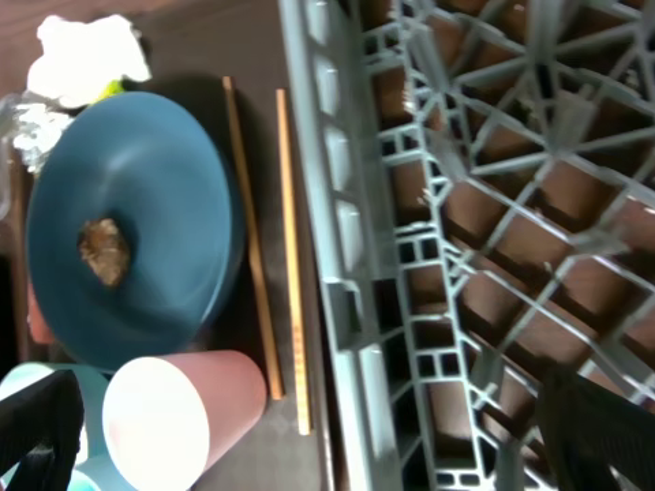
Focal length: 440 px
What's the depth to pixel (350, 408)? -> 18.9 cm.
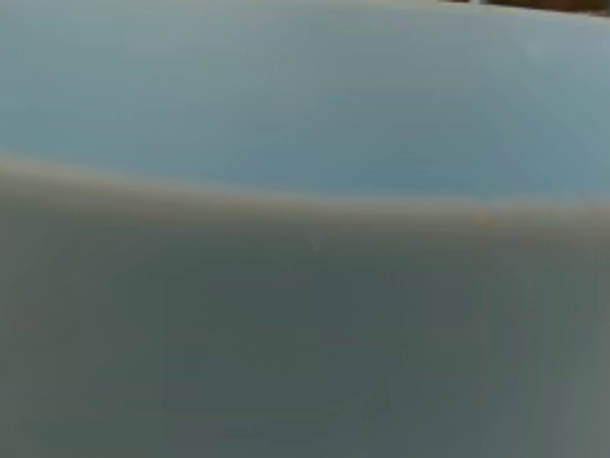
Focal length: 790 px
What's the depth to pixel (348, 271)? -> 4.0 cm.
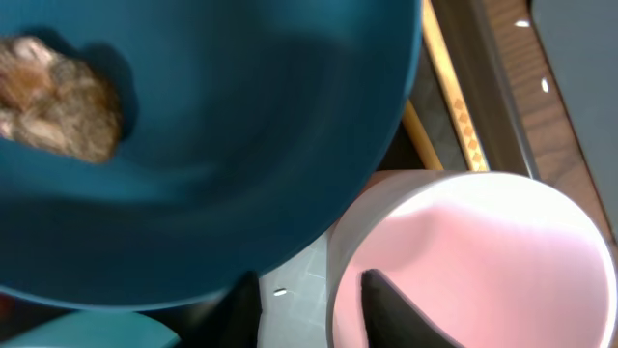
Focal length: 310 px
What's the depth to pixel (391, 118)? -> 10.9 cm.
